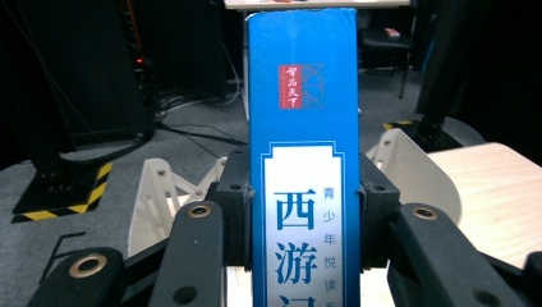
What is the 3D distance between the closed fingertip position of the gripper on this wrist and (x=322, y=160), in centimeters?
3.5

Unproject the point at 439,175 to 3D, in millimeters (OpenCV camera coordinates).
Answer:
(196, 26, 320)

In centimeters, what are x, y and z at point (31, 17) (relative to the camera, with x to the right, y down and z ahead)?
(-94.0, -53.6, 108.6)

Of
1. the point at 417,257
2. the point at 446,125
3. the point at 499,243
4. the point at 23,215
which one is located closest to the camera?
the point at 417,257

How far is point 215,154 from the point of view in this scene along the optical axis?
157.7cm

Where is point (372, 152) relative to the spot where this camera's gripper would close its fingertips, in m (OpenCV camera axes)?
(0.140, -0.009, 0.292)

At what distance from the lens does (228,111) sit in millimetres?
1941

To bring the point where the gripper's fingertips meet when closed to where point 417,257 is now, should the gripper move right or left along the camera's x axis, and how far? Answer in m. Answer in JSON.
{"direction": "right", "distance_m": 0.023}

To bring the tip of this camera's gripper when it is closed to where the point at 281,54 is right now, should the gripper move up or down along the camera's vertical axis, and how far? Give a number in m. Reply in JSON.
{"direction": "up", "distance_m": 0.035}

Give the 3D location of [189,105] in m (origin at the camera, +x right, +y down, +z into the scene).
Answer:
(-0.581, -0.347, 2.004)

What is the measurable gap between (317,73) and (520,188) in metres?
0.67

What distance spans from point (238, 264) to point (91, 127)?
5.606ft

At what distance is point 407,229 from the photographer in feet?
0.22

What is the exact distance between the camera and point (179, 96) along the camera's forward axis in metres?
2.08

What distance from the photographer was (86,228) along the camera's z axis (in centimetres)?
116.7

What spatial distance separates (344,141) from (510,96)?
1626mm

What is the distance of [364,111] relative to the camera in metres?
1.94

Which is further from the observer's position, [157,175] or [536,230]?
[536,230]

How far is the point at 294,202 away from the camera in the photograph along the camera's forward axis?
79 mm

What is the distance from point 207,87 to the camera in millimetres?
1905

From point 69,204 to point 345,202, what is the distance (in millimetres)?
1507

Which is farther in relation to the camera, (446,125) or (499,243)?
(446,125)

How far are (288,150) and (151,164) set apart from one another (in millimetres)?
284

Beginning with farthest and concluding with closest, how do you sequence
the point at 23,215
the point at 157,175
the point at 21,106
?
the point at 23,215, the point at 21,106, the point at 157,175

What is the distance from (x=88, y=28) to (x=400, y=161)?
1.41 m

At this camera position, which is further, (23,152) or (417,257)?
(23,152)

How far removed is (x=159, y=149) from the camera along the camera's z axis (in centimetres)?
160.1
